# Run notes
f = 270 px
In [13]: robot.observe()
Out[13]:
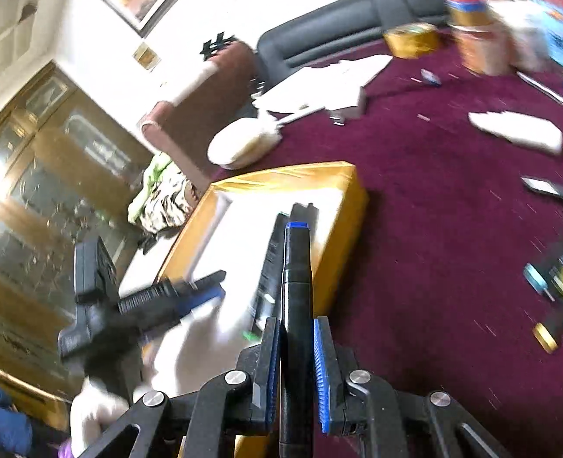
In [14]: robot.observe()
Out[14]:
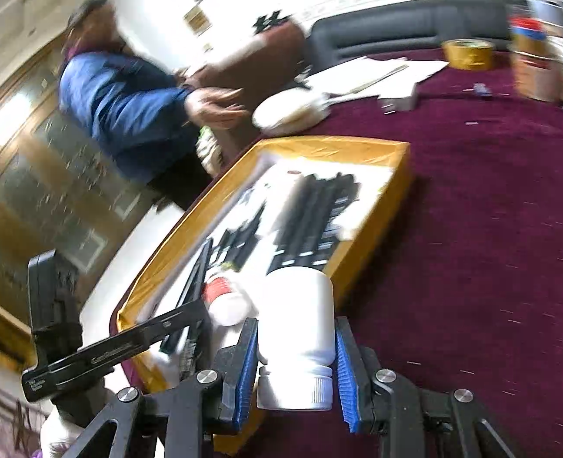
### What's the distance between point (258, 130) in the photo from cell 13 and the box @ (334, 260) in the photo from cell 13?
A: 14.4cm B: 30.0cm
B

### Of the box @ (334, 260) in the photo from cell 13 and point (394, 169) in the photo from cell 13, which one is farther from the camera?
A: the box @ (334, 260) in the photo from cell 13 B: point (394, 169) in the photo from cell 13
B

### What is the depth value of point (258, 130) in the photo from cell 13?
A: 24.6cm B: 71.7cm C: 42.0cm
C

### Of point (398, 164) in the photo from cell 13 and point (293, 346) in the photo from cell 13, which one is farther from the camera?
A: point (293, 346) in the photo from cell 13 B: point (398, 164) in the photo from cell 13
B

